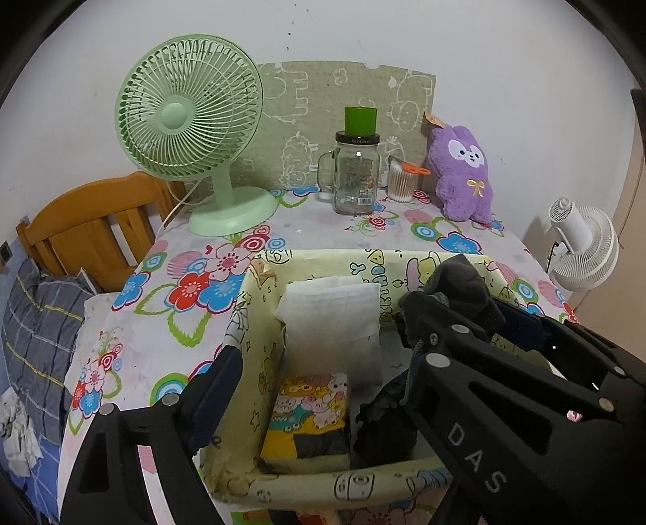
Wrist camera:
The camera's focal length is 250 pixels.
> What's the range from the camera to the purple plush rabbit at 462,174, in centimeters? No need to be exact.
39 centimeters
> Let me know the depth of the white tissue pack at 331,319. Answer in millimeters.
166 millimeters
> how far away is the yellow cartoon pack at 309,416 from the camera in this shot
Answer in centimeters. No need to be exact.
14 centimeters
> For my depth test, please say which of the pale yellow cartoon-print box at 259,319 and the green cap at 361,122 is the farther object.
The green cap
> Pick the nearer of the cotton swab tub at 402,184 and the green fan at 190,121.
The green fan
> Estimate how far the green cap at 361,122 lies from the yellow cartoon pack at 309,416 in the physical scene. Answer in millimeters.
381 millimeters
